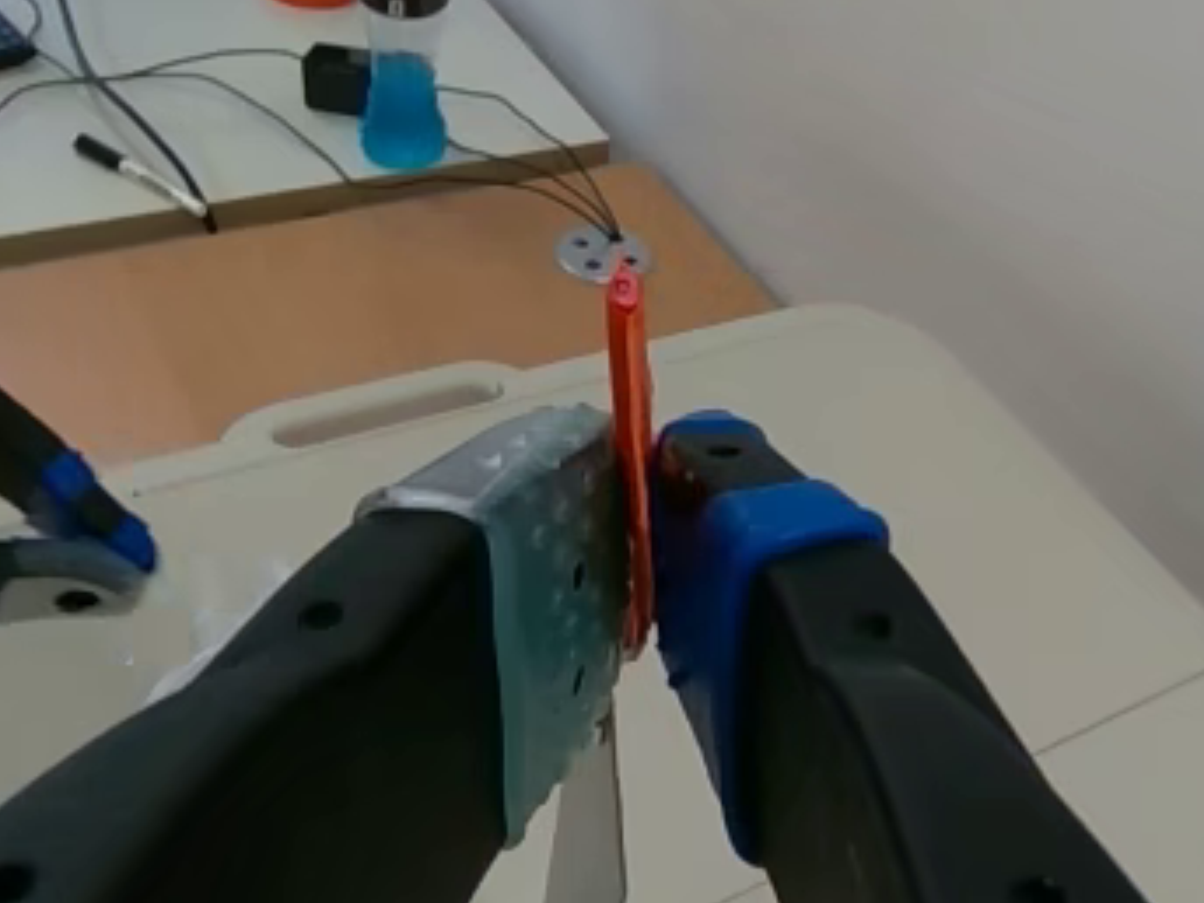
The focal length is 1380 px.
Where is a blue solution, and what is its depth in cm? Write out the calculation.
Location: (404, 127)
Opposite edges: (404, 54), (404, 169)
Apparent size = 169 − 54 = 115 px
True size ≈ 9.2 cm
Distance from the camera = focal length × true size ÷ apparent size = 1380 × 9.2 ÷ 115 = 110.4 cm
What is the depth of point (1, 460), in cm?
29.0
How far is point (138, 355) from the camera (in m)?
0.917
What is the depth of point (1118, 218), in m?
0.785
